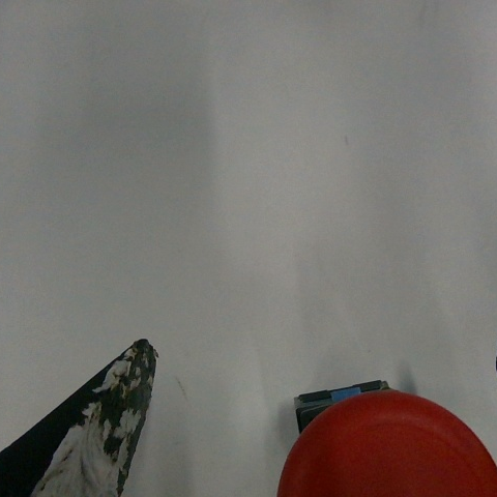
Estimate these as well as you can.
I need to move sideways to line up with the red button, and the move is 0.5 cm to the right.
